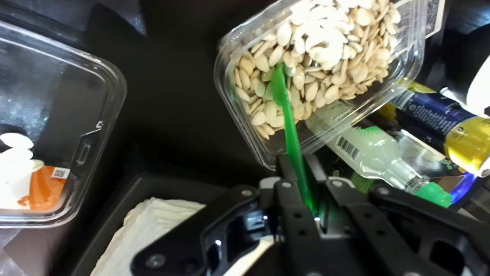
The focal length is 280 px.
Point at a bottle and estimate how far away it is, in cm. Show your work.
Location: (426, 113)
Endpoints: (431, 146), (458, 104)
Span in pixels = √((458 − 431)² + (146 − 104)²) = 50 px
Real span ≈ 5.2 cm
Depth = focal length × real span / span in pixels = 280 × 5.2 / 50 = 29.1 cm
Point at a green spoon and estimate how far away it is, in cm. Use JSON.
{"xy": [278, 82], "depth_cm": 22.8}
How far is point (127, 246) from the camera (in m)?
0.256
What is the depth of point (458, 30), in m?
0.372
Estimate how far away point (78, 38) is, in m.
0.199
